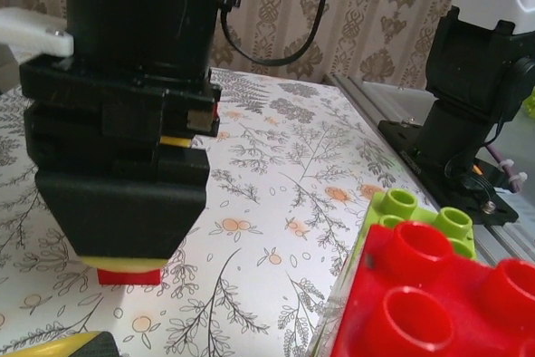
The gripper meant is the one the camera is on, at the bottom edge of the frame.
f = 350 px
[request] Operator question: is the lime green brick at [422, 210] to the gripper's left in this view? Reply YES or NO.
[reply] NO
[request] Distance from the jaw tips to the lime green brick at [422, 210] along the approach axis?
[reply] ~1.2 in
